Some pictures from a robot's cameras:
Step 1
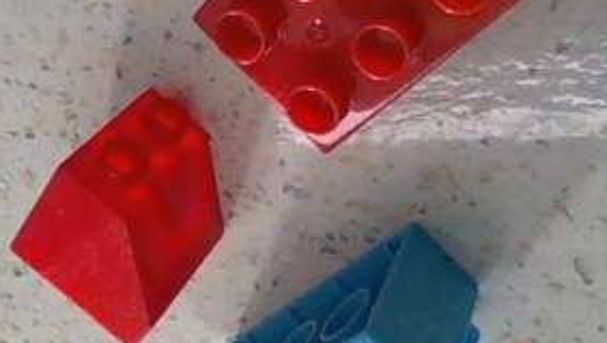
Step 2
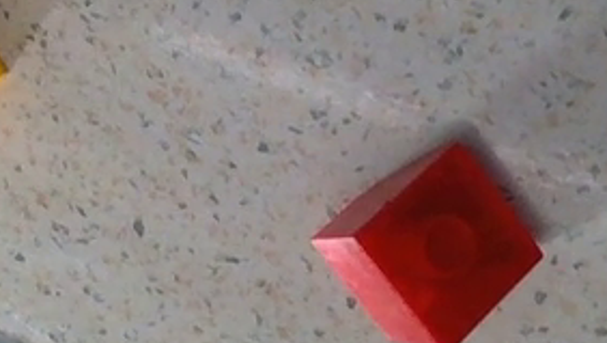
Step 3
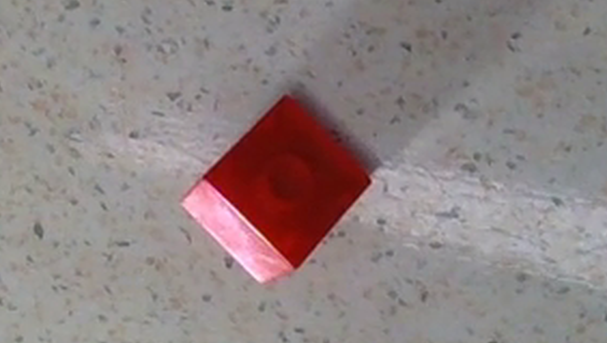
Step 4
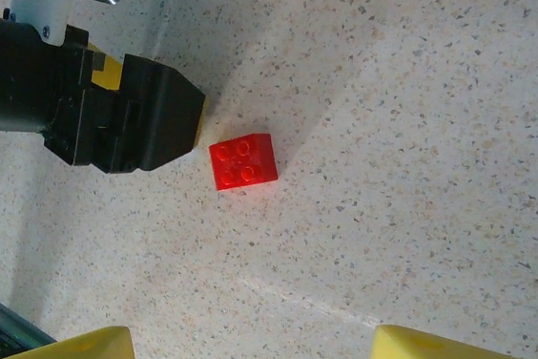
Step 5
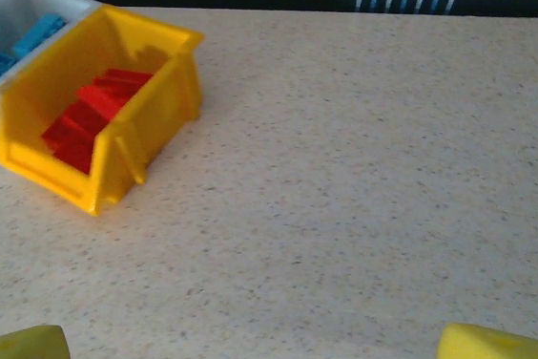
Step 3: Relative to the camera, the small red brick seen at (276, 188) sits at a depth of 207 millimeters.
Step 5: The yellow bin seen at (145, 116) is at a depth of 309 millimeters.
